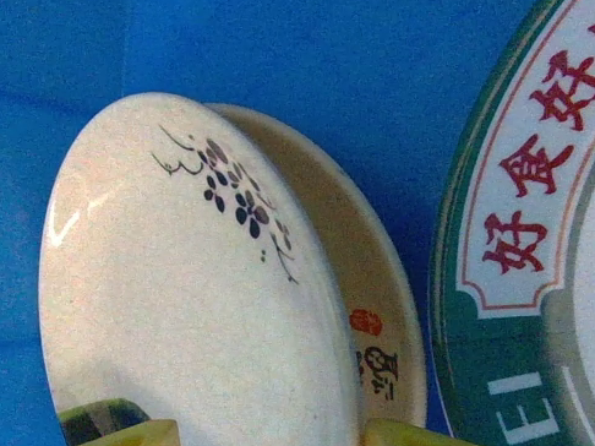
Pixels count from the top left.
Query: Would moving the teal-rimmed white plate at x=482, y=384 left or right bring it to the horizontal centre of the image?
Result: Left.
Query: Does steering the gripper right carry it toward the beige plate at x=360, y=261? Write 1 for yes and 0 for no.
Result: 1
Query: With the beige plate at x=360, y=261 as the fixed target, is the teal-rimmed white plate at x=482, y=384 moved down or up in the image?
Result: Up.
